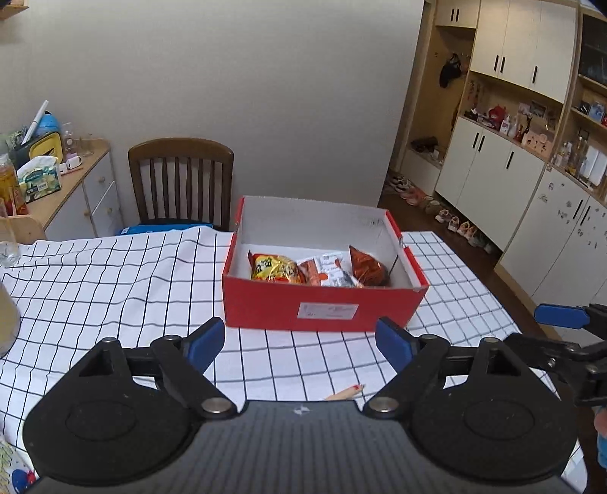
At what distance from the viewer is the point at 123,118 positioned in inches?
34.22

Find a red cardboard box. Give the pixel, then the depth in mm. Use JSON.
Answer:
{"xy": [323, 304], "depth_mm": 372}

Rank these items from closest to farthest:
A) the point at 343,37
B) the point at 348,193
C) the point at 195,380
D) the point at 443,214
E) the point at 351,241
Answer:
the point at 195,380
the point at 351,241
the point at 343,37
the point at 348,193
the point at 443,214

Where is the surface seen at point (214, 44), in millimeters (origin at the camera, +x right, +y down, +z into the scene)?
(-316, -772, 807)

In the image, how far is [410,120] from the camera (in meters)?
2.716

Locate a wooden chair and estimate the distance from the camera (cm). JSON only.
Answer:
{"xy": [182, 179], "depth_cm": 109.7}

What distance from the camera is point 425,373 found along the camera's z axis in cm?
7.2

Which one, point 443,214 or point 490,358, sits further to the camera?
point 443,214

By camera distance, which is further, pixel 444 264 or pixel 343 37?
pixel 343 37

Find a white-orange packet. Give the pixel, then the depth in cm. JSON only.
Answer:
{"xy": [323, 268], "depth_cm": 44.3}

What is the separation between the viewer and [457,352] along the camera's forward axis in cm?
8.7

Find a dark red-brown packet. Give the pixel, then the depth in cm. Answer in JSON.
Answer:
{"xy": [366, 266], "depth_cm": 48.2}

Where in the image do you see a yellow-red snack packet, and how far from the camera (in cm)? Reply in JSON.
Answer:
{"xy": [275, 268], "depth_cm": 44.4}

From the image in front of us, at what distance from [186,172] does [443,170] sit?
231.2 cm

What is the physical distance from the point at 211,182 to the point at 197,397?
111.2cm

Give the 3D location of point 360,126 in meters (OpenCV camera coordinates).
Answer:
(0.277, -0.576, 1.182)

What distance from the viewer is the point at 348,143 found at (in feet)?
4.013

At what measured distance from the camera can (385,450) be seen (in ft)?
0.146

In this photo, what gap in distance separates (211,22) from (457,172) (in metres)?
2.309

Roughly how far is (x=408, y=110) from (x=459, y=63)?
2.778ft

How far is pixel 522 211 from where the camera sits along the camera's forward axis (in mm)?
1610

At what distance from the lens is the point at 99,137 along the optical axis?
875 mm
